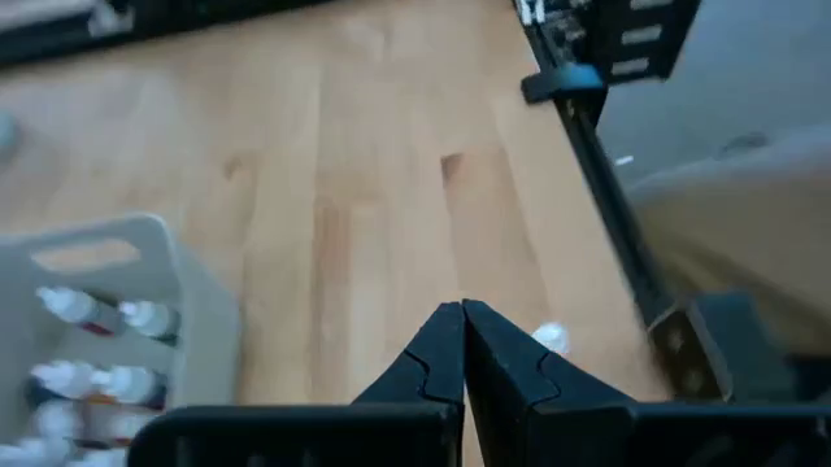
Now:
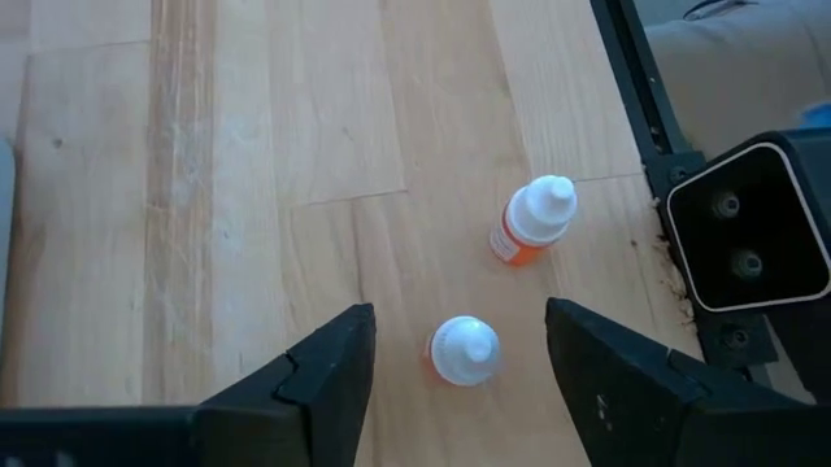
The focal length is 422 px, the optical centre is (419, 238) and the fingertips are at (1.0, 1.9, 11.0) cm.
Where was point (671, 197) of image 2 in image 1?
[651, 331]
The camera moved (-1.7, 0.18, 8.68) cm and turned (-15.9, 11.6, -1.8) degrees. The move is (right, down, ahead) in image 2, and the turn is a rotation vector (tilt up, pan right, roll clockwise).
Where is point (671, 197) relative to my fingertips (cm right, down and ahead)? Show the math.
In image 1: (651, 331)
Lens distortion: small
Without the rotation = (651, 331) rotated by (15.9, -11.6, 1.8) degrees = (545, 215)
Disparity in x = 545 − 671 = -126 px
Pixels from centre = 545 − 419 = 126 px
Depth = (focal length × move right − pixels from centre × move ahead) ÷ disparity = (422 × (-1.7) − 126 × 8.68) ÷ (-126) = (-717.4 − 1093.68) ÷ (-126) = -1811.08 ÷ (-126) = 14.4 cm
Right of the camera = (x − centre x) × depth ÷ focal length = (671 − 419) × 14.4 ÷ 422 = 8.6 cm
Down from the camera = (y − centre y) × depth ÷ focal length = (197 − 238) × 14.4 ÷ 422 = -1.4 cm
From the fingertips = (right, down, depth) − fingertips = (8.6, -1.4, 14.4) − (1.0, 1.9, 11.0) = (7.6, -3.3, 3.4) cm
Between the fingers? no
